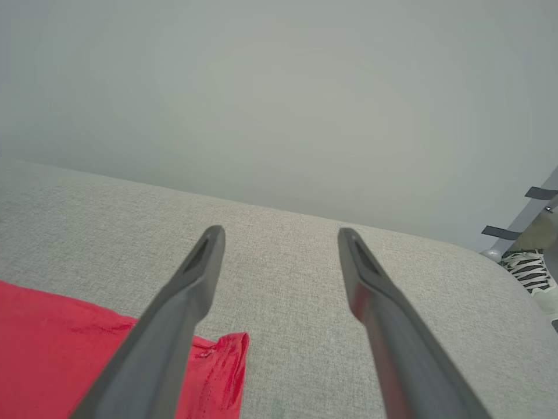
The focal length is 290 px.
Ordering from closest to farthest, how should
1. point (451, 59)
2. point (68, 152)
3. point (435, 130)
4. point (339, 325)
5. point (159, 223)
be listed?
point (339, 325), point (159, 223), point (451, 59), point (435, 130), point (68, 152)

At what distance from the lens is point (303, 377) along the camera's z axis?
0.667 ft

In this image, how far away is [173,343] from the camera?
67mm

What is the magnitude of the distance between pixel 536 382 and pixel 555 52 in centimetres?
39.3

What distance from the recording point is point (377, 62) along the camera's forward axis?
40.3 centimetres

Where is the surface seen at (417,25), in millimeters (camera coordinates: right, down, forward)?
(180, -240, 369)

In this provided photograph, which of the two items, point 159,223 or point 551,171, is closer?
point 159,223

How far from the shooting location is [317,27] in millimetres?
391

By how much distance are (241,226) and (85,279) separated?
160 mm

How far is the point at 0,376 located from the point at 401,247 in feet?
1.253

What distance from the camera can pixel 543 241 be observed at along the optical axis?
2.237 ft

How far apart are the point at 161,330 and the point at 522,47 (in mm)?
510

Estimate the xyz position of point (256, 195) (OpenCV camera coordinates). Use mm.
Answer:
(-46, -29, 577)

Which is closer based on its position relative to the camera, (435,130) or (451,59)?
(451,59)

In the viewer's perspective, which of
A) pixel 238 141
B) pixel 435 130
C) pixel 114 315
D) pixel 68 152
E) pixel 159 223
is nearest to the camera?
pixel 114 315

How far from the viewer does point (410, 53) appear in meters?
0.390

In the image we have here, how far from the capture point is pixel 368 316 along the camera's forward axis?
0.079 m

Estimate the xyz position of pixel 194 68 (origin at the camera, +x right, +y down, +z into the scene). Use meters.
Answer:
(-0.137, -0.228, 0.454)

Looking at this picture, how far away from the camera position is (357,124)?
0.458 meters

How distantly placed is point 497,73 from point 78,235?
0.549 meters

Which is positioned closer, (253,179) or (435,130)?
(435,130)

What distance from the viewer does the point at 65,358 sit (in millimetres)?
183

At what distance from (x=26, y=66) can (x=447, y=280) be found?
0.788 metres
